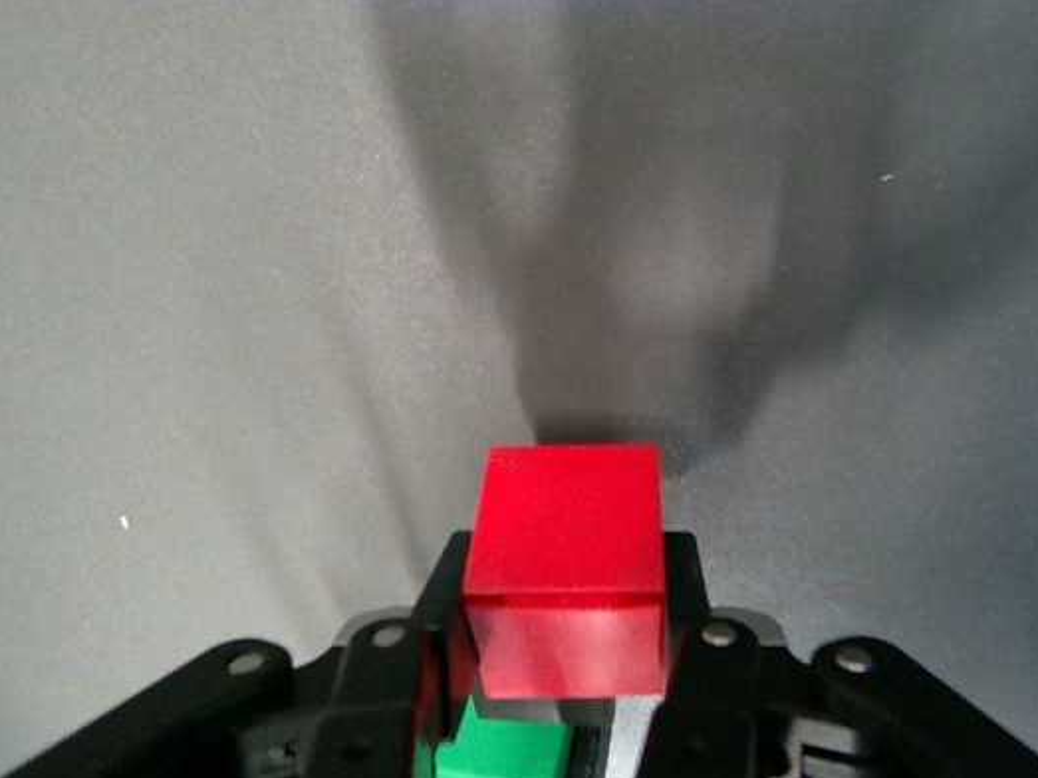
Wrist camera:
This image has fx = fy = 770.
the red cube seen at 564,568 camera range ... 5 inches
